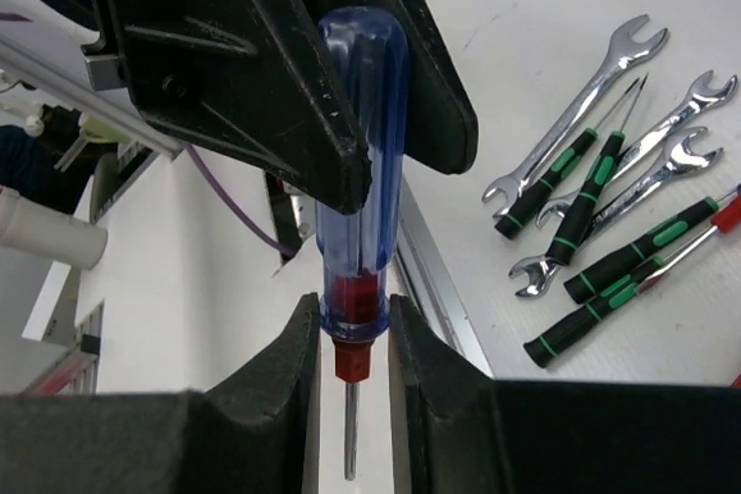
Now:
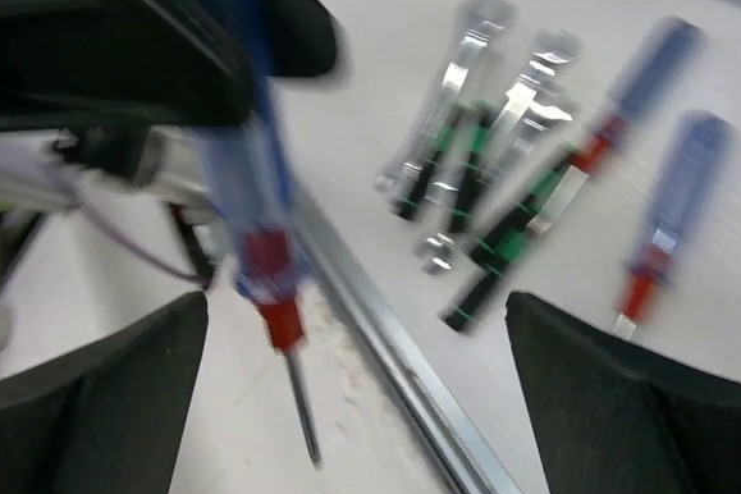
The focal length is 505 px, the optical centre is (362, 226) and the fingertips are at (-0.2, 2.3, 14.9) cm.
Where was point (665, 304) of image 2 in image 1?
out of view
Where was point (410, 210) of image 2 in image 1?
[513, 229]
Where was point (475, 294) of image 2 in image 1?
[569, 335]
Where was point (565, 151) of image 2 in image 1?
[705, 206]
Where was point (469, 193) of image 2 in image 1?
[583, 226]
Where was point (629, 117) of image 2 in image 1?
out of view
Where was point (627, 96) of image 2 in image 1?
out of view
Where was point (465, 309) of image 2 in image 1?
[553, 346]
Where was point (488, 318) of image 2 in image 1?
[575, 360]
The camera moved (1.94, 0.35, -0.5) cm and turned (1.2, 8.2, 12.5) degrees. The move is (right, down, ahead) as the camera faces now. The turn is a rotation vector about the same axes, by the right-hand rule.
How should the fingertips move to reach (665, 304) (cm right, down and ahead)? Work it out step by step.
In image 1: out of view, so can't triangulate
Estimated depth ≈ 27.2 cm
Right of the camera ≈ 16.6 cm
Down from the camera ≈ 4.3 cm
From the fingertips = (right, down, depth) - fingertips = (16.6, 4.3, 27.2) - (-0.2, 2.3, 14.9) = (16.8, 2.0, 12.3) cm
Between the fingers? no
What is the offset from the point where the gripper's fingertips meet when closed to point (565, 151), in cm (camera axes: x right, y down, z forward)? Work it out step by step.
In image 1: (705, 206)
Lens distortion: small, but the shift is too small to rely on once the turn is undone
Estimated depth ≈ 32.7 cm
Right of the camera = (x - centre x) * depth / focal length = (565 - 362) * 32.7 / 505 = 13.1 cm
Down from the camera = (y - centre y) * depth / focal length = (151 - 226) * 32.7 / 505 = -4.9 cm
From the fingertips = (right, down, depth) - fingertips = (13.1, -4.9, 32.7) - (-0.2, 2.3, 14.9) = (13.3, -7.2, 17.8) cm
Between the fingers? no
